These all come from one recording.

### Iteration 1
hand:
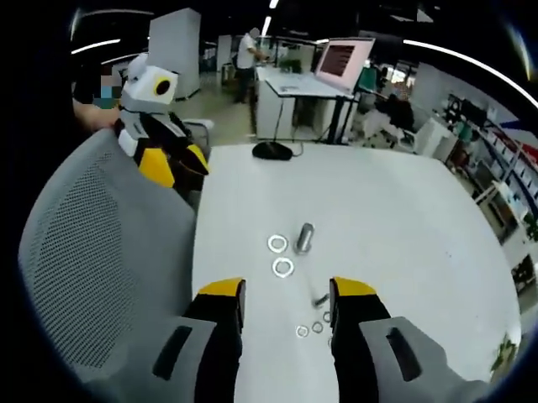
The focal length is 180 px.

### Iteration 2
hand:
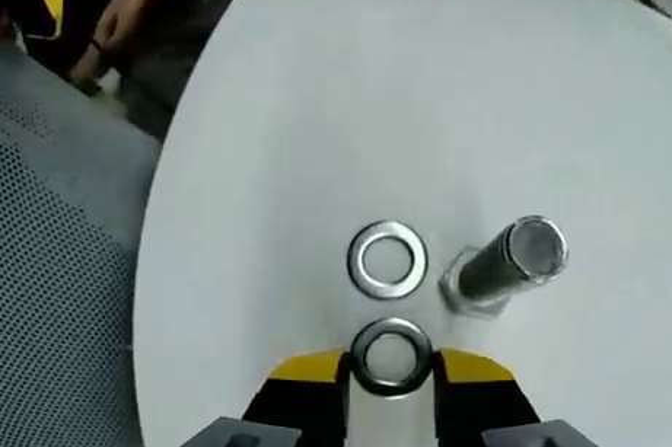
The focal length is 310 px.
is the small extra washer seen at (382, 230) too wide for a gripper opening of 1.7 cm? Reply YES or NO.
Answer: YES
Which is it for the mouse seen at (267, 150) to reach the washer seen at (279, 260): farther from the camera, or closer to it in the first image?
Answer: closer
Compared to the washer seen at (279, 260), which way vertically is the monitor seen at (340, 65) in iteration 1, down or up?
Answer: up
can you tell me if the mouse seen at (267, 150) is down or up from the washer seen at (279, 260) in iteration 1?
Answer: up
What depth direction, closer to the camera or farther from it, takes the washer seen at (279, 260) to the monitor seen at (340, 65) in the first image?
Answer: farther
